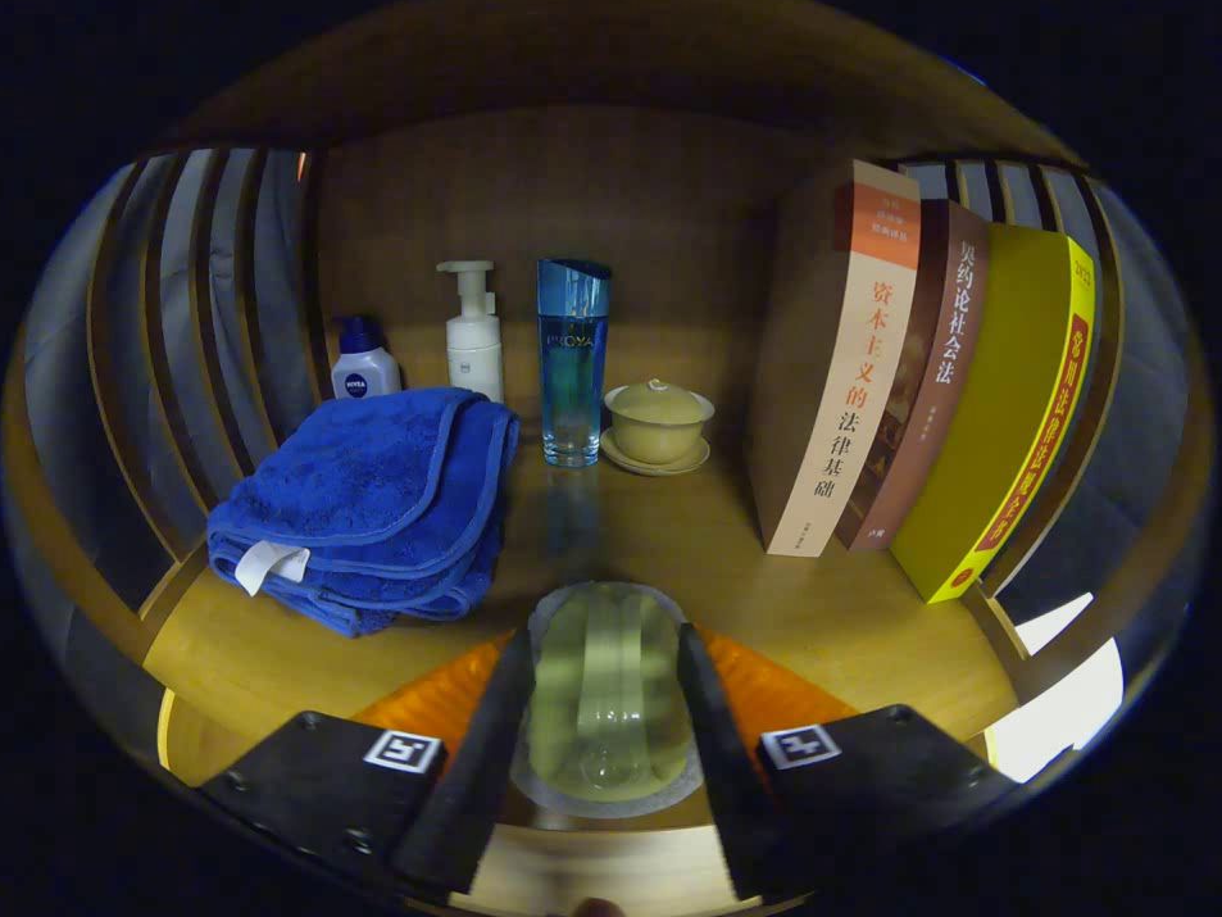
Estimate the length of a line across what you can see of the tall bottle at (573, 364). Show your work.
Real size ≈ 5.1 cm
Opposite edges: (541, 364), (604, 364)
Size in the image = 604 − 541 = 63 px
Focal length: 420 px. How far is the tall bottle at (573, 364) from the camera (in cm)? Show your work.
Distance from the camera = focal length × real size ÷ size in the image = 420 × 5.1 ÷ 63 = 34.0 cm
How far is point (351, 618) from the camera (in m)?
0.181
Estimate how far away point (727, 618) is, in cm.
23.0
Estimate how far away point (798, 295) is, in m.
0.258
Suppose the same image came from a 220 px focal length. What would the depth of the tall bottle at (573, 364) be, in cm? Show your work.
Distance from the camera = focal length × real size ÷ size in the image = 220 × 5.1 ÷ 63 = 17.8 cm
